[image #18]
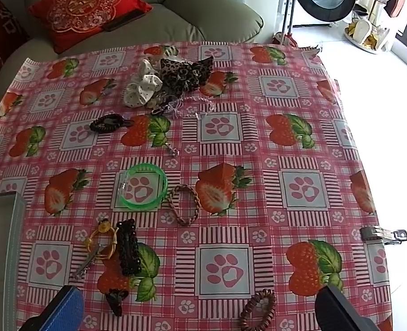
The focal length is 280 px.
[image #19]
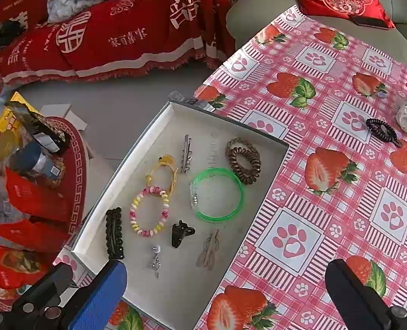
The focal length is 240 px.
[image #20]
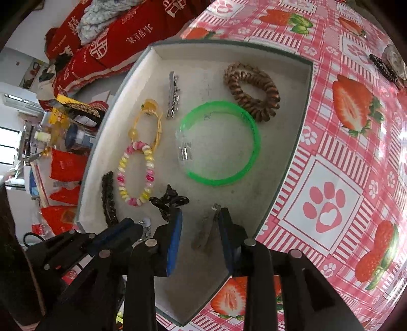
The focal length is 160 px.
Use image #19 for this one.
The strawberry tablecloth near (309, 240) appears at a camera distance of 28 cm.
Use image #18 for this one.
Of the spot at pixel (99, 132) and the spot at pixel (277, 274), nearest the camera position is the spot at pixel (277, 274).
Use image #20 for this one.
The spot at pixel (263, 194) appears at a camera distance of 12 cm.
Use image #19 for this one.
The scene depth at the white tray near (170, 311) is 27 cm.
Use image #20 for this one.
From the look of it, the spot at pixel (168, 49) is 16 cm from the camera.
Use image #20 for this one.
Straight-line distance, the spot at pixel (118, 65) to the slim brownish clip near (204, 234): 135 cm.
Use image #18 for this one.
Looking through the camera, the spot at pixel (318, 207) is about 38 cm away.
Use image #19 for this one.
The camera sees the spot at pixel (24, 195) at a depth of 47 cm.
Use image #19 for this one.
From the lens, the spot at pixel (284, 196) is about 32 cm away.
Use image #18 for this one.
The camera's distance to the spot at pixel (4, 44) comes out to 113 cm.
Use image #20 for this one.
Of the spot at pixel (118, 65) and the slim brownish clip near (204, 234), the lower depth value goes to the slim brownish clip near (204, 234).
